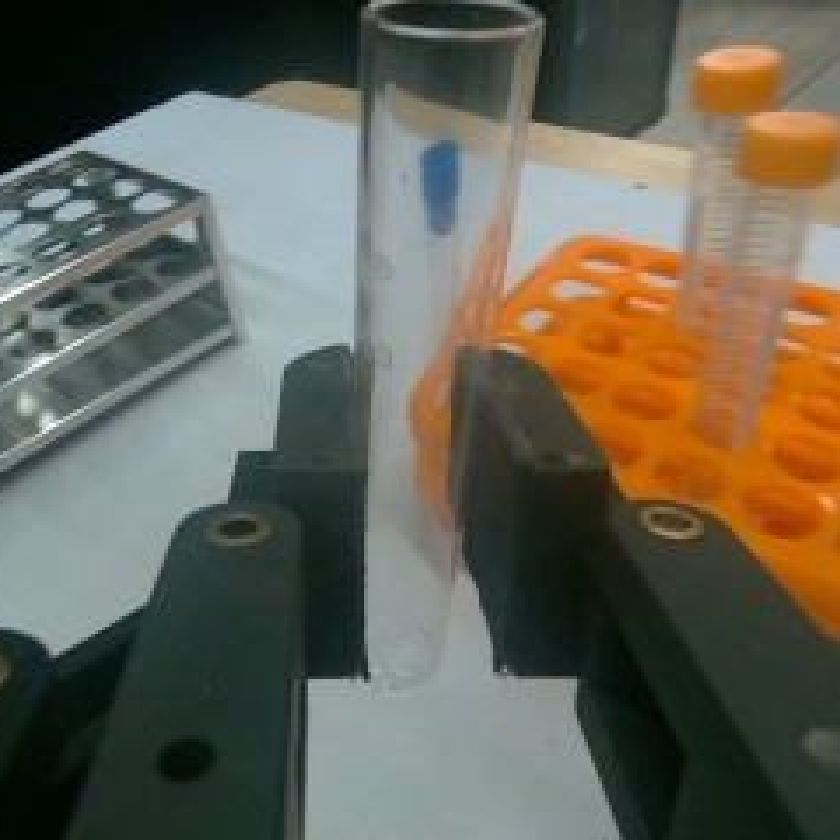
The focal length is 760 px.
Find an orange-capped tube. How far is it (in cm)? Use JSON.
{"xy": [792, 141], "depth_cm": 15.9}
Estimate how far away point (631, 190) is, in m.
0.422
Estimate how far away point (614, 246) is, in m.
0.288
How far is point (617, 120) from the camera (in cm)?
178.4
